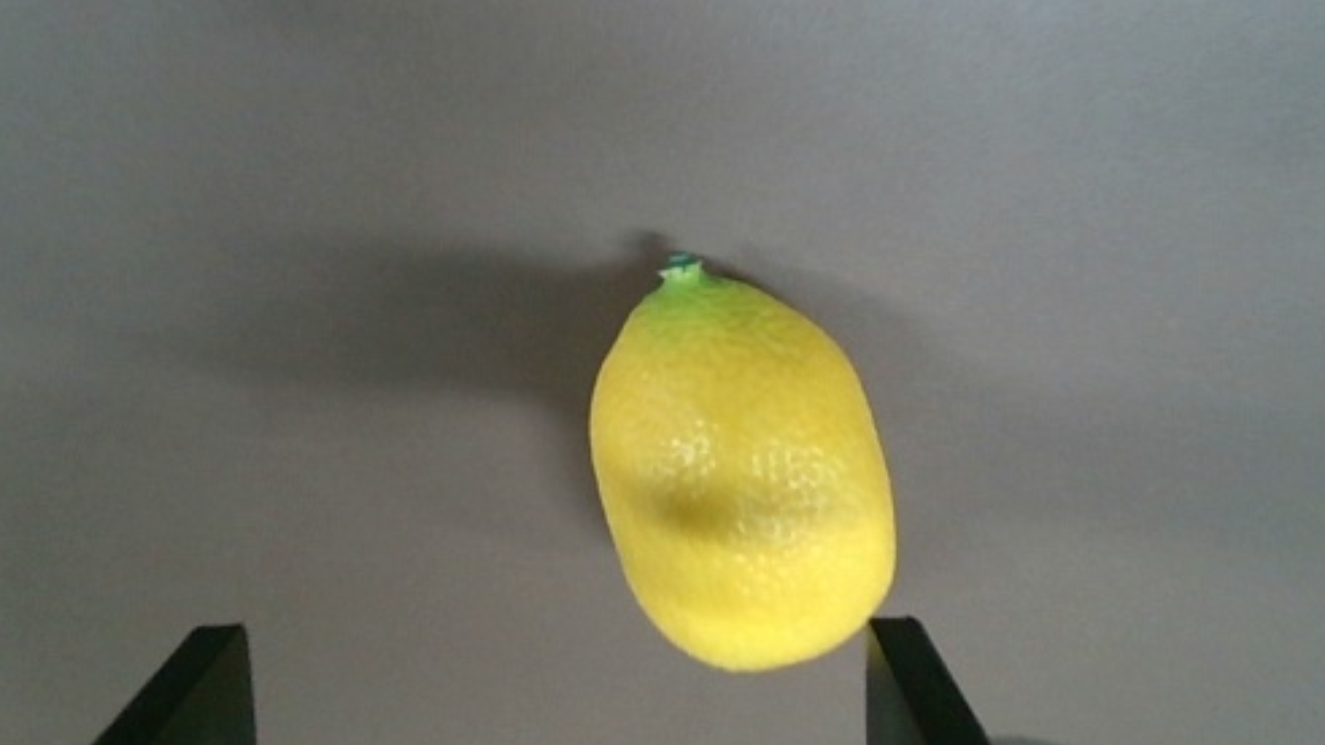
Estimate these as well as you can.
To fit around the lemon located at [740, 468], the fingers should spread 5.6 cm.
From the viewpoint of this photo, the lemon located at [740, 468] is 19.5 cm away.
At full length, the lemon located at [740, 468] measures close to 8.5 cm.
